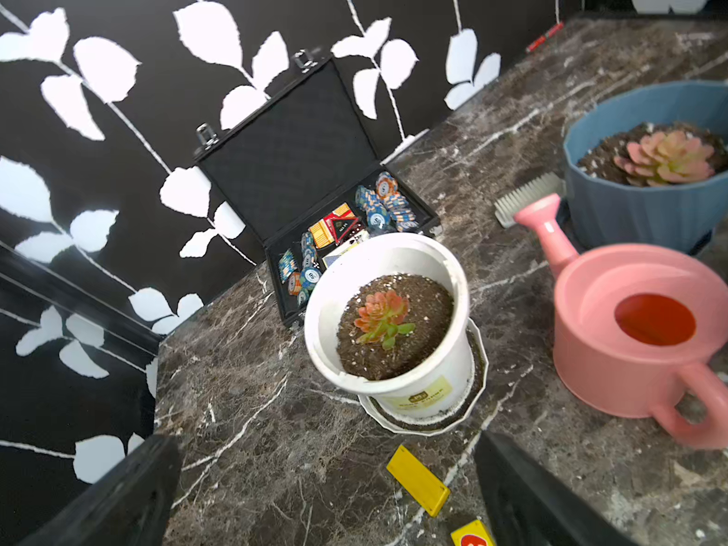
my fingertips and the blue pot at (619, 213), less than 60 cm apart? Yes or no?
=> yes
Measure the gap from the fingertips to the white pot at (431, 389). In centimeters, please.
=> 23.1 cm
From the wrist cam's point of view, where is the yellow block at (427, 490) relative to the gripper's aim, horizontally and vertically, in centimeters?
=> 10.1 cm right and 23.4 cm down
how far ahead of the gripper tips is the yellow block at (427, 490) along its axis
In centimeters, please.
=> 12.1 cm
from the fingertips, is the pink watering can at (644, 306) under 10 cm away
Yes or no?
=> no
